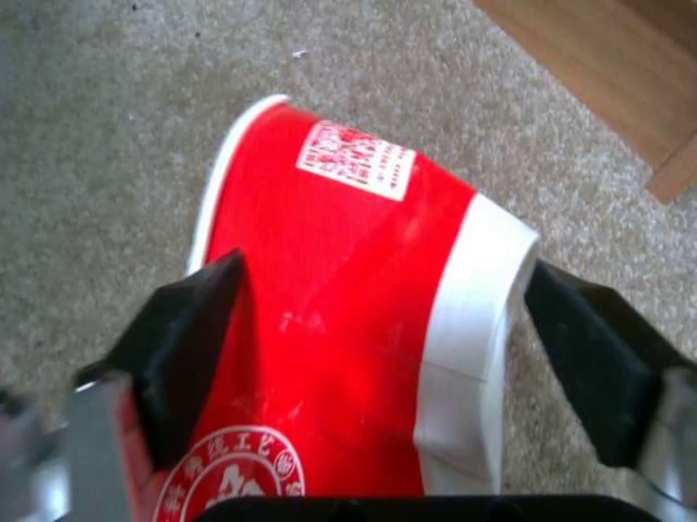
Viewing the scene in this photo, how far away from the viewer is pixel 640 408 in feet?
0.26
